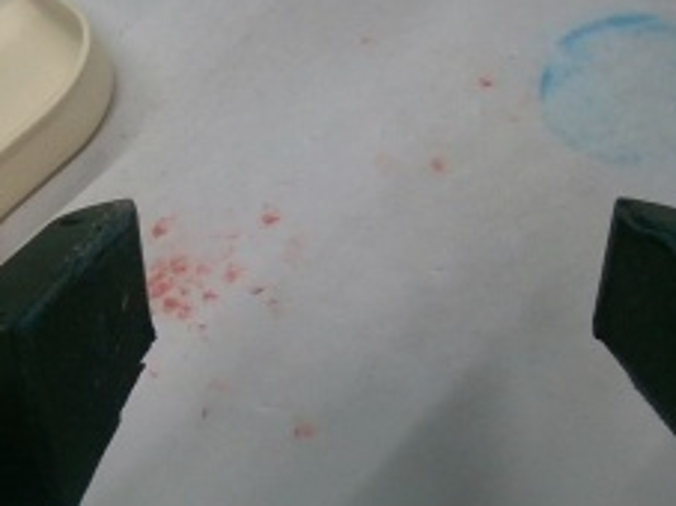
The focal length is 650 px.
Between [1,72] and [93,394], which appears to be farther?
[1,72]

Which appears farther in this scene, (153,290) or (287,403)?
(153,290)

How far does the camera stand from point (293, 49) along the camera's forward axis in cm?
20.2

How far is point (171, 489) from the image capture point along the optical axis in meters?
0.141

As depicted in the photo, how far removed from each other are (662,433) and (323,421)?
68mm

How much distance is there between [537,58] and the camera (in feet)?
0.578

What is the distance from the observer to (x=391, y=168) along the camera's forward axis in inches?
6.69

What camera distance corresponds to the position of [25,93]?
8.84 inches

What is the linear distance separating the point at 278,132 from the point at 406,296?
0.066 metres

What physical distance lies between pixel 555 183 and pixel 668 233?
6.7cm

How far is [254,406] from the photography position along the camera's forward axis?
0.146 m

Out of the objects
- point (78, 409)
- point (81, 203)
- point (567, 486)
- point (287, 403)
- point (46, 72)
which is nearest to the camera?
point (78, 409)

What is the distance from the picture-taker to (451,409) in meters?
0.135

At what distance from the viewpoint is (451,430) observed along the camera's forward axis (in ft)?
0.436

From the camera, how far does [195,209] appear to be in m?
0.180

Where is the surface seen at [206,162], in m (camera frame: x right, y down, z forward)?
(-0.038, -0.026, 0.187)

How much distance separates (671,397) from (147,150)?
0.158m

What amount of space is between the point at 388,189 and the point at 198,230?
5.3 cm

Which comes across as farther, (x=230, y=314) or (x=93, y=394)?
(x=230, y=314)

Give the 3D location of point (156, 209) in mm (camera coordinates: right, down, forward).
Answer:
(-51, -12, 183)

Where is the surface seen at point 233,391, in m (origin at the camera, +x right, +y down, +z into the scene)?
(-0.024, 0.032, 0.149)

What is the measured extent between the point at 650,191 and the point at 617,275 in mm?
60

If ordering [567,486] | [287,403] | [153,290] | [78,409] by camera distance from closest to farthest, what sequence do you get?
[78,409]
[567,486]
[287,403]
[153,290]
